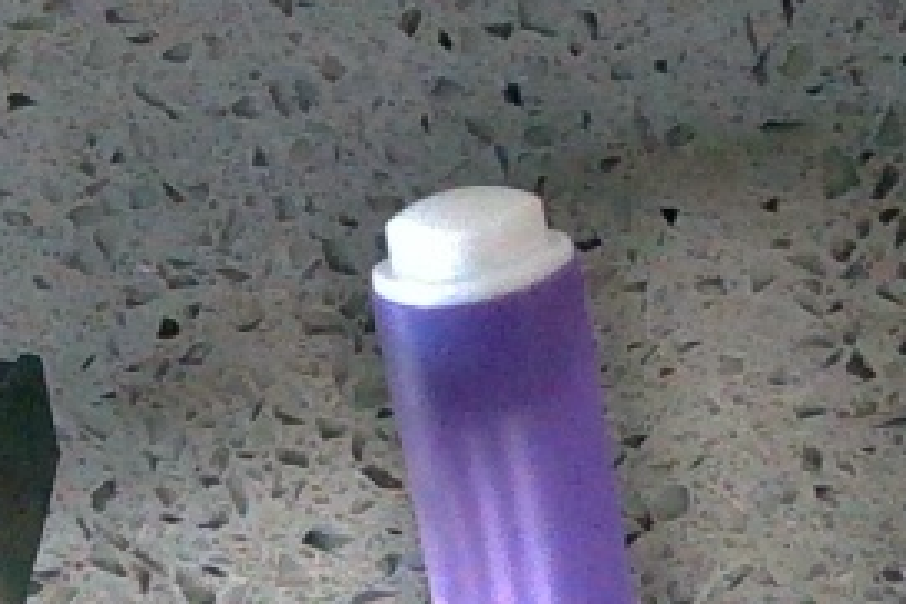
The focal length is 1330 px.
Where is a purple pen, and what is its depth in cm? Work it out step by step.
Location: (479, 300)
Endpoints: (430, 579), (622, 541)
Span in pixels = sqrt((622 - 430)^2 + (579 - 541)^2) = 196 px
True span ≈ 1.5 cm
Distance = focal length * true span / span in pixels = 1330 * 1.5 / 196 = 10.2 cm
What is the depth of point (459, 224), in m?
0.097
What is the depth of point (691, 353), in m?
0.106
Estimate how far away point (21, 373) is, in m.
0.099
